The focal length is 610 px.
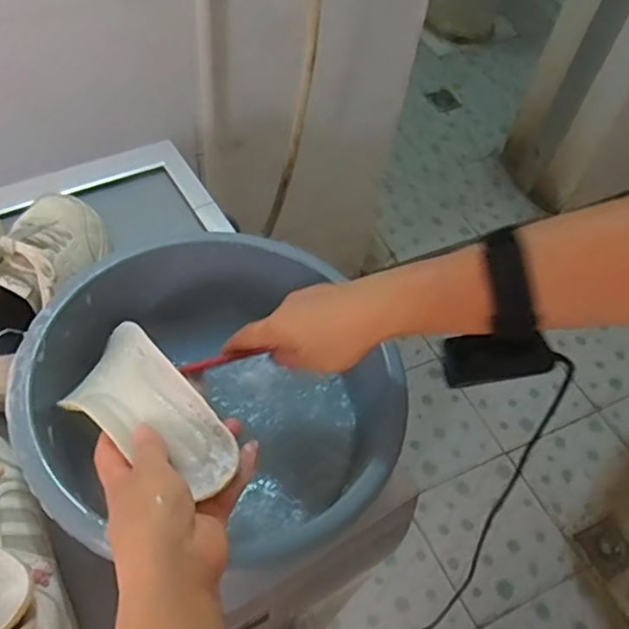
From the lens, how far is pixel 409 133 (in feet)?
7.456

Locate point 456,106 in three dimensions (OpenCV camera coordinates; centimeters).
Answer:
(55.5, -81.7, 247.5)

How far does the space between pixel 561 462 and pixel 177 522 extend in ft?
4.793

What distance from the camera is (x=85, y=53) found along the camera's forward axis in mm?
967

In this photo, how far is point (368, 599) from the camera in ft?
4.304

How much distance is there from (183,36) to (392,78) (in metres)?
0.468

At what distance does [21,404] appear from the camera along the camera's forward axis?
42.7cm

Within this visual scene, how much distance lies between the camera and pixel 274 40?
104.1 centimetres

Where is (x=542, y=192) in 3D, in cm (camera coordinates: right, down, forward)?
(91.6, -48.9, 254.1)

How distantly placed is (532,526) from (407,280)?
1.226 metres

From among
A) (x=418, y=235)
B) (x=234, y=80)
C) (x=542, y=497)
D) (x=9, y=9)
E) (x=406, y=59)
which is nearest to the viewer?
(x=9, y=9)

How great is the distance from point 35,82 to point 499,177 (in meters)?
1.696

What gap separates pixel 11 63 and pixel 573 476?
4.994ft

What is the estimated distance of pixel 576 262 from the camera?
1.201 feet

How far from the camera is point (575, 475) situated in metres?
1.575

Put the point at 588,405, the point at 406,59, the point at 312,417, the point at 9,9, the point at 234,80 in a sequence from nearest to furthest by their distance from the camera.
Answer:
the point at 312,417 < the point at 9,9 < the point at 234,80 < the point at 406,59 < the point at 588,405

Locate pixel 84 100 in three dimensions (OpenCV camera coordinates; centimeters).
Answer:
(-38.6, -35.8, 101.6)

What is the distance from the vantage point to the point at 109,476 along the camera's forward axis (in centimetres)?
38.2

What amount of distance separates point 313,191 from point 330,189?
4.4 centimetres

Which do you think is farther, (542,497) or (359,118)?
(542,497)

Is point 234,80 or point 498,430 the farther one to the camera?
point 498,430

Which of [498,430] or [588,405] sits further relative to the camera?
[588,405]

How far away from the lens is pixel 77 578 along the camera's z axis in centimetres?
46.6
